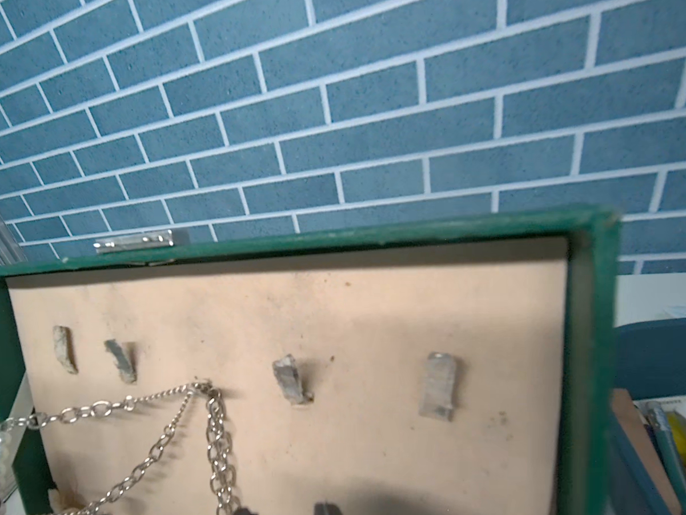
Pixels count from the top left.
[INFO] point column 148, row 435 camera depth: 148 mm
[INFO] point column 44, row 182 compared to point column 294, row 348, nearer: Point column 294, row 348
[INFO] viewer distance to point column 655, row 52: 357 mm
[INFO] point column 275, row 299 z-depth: 122 mm
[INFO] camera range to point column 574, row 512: 92 mm
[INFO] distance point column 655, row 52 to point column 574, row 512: 375 mm
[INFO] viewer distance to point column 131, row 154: 487 mm
